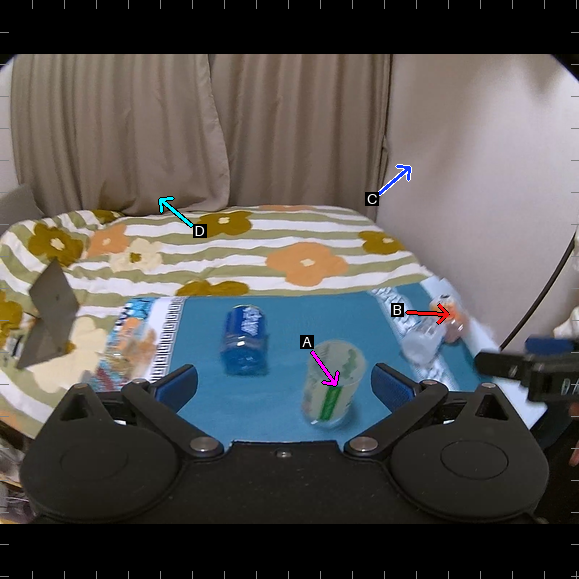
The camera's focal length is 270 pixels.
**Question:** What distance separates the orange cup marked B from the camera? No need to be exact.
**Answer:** 425 mm.

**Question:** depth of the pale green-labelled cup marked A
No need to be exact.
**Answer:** 261 mm.

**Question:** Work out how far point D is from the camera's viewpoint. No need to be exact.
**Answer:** 1325 mm.

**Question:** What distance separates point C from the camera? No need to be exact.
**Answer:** 1113 mm.

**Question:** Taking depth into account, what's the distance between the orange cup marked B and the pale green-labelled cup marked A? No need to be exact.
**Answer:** 301 mm.

